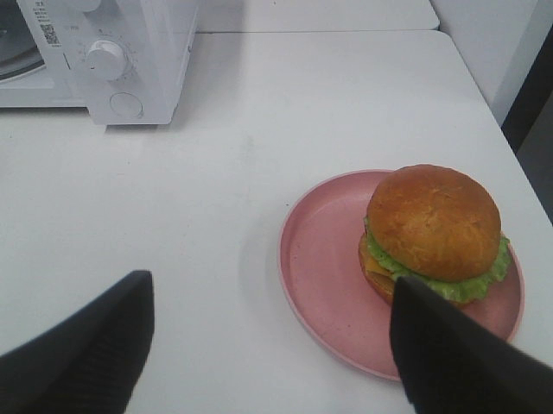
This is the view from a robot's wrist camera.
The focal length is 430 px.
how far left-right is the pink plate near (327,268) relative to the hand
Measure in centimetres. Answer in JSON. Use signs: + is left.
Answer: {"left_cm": -5.1}
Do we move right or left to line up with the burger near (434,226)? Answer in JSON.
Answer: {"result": "right"}
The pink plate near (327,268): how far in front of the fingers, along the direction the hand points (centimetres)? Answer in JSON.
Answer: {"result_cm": 24.1}
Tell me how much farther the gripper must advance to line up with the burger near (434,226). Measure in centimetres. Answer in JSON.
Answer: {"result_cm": 18.6}
